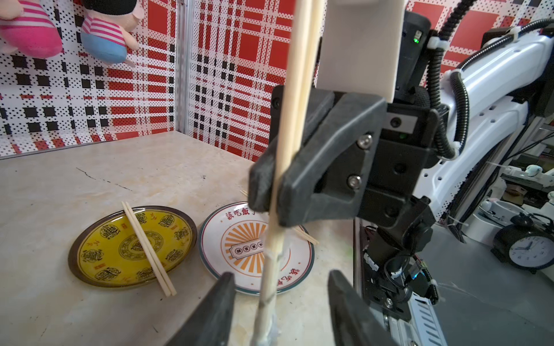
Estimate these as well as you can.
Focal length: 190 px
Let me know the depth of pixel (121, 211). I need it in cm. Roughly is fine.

I'd estimate 32 centimeters.

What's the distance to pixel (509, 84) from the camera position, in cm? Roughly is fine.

24 centimeters or so.

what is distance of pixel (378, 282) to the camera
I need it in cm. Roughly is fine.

It's roughly 33 centimeters from the lens.

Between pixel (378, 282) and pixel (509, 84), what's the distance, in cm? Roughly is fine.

roughly 32 centimeters

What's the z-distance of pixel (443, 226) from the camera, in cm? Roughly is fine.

59 centimeters, roughly.

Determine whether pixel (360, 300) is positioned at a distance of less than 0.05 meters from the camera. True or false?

False.

